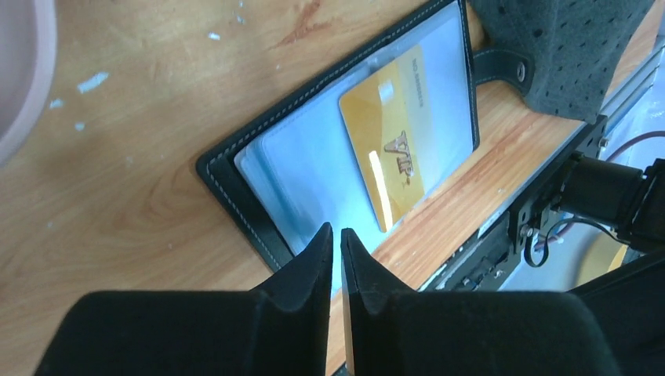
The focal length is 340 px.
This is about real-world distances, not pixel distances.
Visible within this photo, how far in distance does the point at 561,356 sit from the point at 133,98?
0.12m

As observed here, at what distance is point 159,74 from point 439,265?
23.4cm

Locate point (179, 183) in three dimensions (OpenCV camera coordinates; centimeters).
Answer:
(-5.7, -0.3, 12.0)

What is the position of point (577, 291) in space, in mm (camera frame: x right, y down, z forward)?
(87, 36, 121)

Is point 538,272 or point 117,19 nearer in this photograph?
point 117,19

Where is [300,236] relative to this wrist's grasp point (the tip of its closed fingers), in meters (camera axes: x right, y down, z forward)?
(-0.016, 0.002, 0.002)

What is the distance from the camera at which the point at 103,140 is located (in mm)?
101

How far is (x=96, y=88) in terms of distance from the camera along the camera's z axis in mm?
96

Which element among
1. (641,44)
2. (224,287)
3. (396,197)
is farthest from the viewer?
(641,44)

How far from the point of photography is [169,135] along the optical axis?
0.369 ft

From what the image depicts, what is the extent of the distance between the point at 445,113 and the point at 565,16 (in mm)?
124

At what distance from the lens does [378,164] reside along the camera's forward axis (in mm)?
167

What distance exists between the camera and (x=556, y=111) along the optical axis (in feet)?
0.96

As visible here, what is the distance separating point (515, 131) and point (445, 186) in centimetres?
9.2

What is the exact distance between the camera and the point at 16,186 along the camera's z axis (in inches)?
3.63

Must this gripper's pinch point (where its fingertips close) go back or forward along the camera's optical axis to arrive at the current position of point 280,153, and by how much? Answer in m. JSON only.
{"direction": "back", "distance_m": 0.021}

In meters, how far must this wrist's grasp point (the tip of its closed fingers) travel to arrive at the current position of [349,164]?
0.03

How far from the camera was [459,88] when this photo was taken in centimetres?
18.9

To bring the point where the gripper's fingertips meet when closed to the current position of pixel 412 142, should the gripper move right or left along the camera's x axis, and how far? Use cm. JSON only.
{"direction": "right", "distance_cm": 4.0}

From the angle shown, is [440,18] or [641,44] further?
[641,44]

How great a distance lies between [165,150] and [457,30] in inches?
5.91

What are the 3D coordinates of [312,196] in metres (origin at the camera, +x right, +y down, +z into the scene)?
(-0.011, 0.002, 0.147)

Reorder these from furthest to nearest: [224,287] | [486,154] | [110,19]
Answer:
1. [486,154]
2. [224,287]
3. [110,19]

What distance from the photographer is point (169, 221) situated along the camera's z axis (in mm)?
122

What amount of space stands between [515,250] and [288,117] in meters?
0.31

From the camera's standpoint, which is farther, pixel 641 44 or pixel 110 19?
pixel 641 44

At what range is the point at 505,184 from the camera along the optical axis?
295 mm
